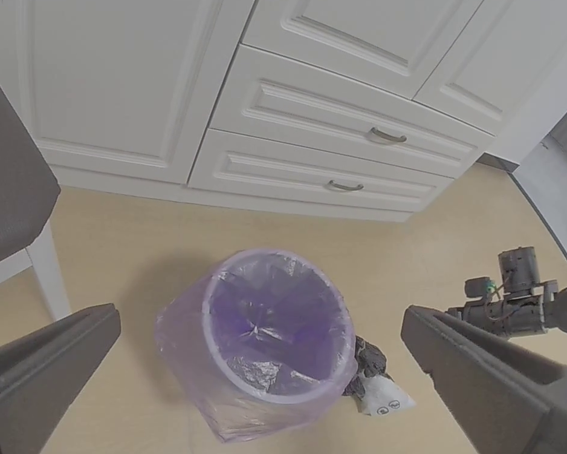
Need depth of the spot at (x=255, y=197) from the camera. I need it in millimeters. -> 800 mm or so.
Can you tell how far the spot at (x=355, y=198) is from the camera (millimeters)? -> The depth is 890 mm.
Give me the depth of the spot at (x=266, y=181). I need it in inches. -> 29.3 in.
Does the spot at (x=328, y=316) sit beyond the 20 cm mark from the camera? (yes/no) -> Yes.
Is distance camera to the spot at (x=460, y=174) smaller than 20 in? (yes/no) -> No.
